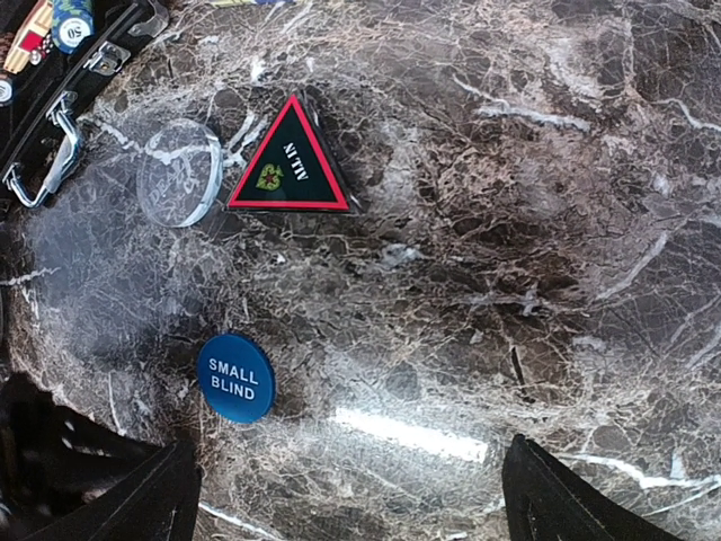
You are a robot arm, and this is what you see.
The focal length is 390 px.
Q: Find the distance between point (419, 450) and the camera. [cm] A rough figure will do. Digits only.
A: 16
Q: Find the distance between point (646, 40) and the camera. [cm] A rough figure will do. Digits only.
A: 11
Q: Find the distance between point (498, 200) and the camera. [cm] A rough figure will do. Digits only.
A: 14
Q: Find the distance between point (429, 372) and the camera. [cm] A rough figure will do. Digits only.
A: 16
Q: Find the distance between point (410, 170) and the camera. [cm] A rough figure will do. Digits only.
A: 16
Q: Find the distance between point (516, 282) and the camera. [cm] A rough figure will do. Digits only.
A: 14
